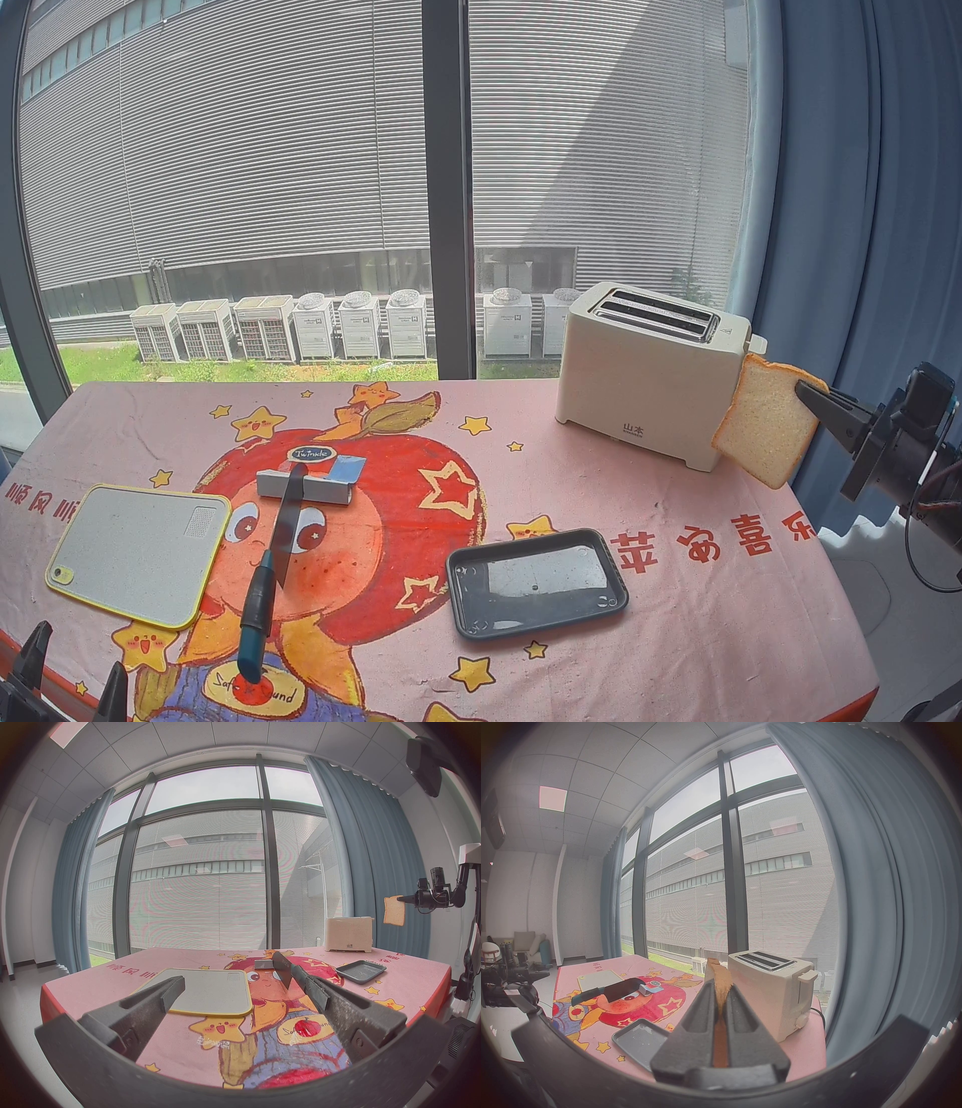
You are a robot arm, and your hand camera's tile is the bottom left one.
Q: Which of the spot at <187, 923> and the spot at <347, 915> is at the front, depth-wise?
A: The spot at <347, 915>.
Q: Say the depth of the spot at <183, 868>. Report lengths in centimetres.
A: Maybe 103.0 cm.
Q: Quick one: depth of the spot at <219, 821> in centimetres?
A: The spot at <219, 821> sits about 103.0 cm away.
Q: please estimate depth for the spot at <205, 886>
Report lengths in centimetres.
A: Estimated at 102.5 cm.
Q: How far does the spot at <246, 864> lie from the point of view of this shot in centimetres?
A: Approximately 102.2 cm.
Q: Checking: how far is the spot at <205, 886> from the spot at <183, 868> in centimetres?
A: Straight line: 26.9 cm.
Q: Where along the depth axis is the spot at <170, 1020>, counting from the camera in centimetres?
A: 16.2 cm, roughly.
